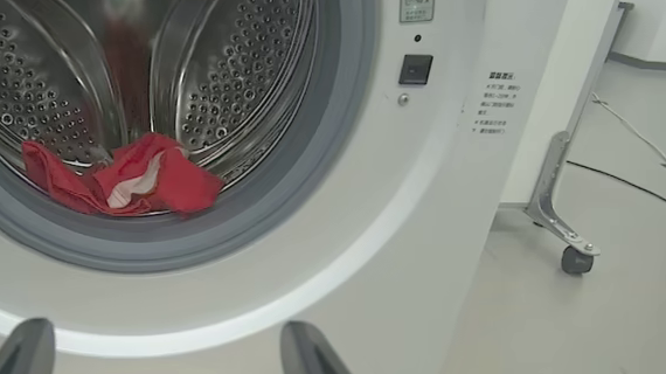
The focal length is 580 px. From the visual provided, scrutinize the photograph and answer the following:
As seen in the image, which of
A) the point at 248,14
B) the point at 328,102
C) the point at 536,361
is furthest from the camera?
the point at 536,361

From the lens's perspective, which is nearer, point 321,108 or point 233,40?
point 321,108

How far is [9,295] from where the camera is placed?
39.1 centimetres

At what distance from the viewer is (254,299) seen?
0.47 metres

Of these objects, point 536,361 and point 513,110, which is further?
point 536,361

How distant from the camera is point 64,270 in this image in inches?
15.79

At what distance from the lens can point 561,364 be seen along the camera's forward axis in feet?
3.01

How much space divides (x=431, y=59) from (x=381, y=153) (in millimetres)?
73

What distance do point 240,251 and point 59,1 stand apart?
1.361ft

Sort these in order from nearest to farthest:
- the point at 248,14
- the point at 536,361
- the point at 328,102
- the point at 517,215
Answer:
the point at 328,102 < the point at 248,14 < the point at 536,361 < the point at 517,215

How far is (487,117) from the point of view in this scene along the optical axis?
1.457 feet

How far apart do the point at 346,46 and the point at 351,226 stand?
0.460 ft

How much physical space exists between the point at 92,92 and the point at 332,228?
0.41m

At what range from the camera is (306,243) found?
1.514 feet

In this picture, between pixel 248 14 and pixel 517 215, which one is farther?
pixel 517 215

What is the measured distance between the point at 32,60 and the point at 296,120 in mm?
400

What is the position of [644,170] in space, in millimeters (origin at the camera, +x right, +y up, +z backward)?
(828, 35, -1822)

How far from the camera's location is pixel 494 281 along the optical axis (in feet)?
3.62

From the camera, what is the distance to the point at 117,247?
40.7 centimetres

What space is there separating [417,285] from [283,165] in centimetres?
15.5

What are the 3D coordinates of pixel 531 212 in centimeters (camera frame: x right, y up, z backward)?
(38.8, -5.9, -129.6)

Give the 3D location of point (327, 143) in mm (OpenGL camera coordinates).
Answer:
(-5, 29, -427)

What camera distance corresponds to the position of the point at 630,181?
5.540 ft
